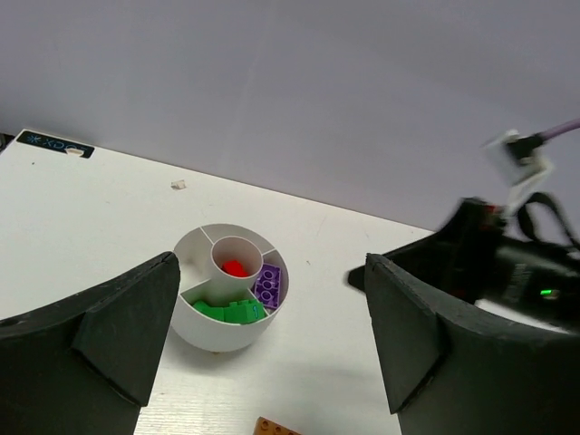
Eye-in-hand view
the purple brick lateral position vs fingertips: left by 0.6 inches
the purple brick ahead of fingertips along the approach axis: 5.5 inches
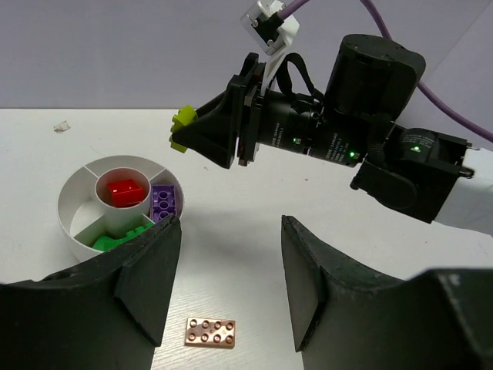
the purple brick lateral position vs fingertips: left by 3.8 inches
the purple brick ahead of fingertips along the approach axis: 6.1 inches
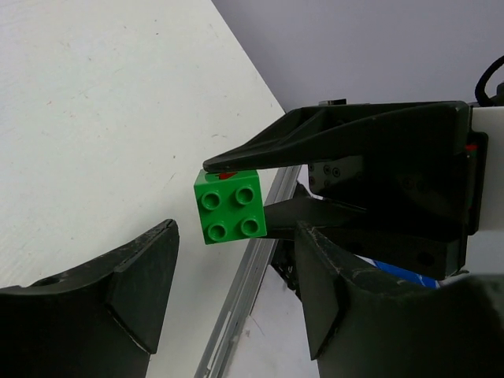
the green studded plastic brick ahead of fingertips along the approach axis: 0.5 inches
